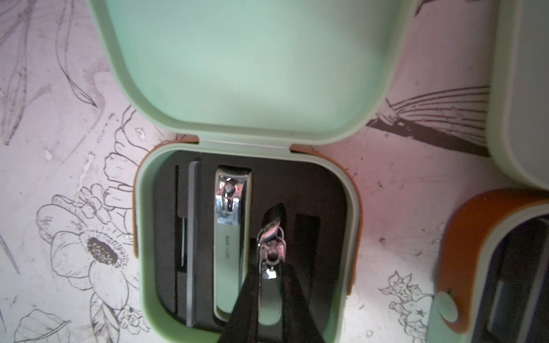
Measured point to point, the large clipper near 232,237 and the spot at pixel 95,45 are 13 cm apart.
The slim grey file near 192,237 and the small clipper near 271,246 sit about 4 cm from each other.
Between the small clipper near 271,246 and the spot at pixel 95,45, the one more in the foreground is the small clipper near 271,246.
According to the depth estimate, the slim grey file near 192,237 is 10 cm from the camera.
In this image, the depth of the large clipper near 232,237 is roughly 10 cm.
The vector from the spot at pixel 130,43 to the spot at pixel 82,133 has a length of 8 cm.
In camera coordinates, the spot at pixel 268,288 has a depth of 9 cm.
